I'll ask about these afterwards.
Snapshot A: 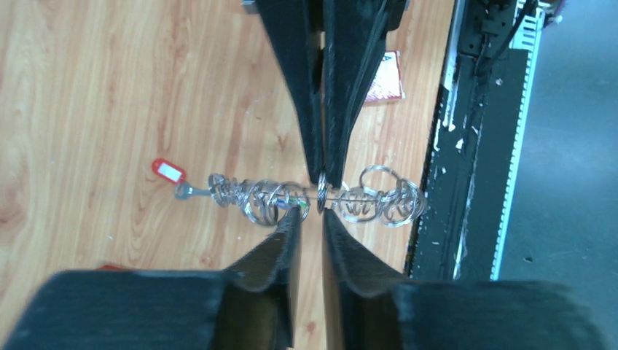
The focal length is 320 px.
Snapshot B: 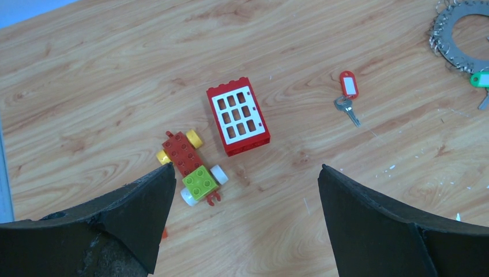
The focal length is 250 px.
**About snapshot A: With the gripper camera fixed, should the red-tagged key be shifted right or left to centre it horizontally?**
right

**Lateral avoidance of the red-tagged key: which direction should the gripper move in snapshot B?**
left

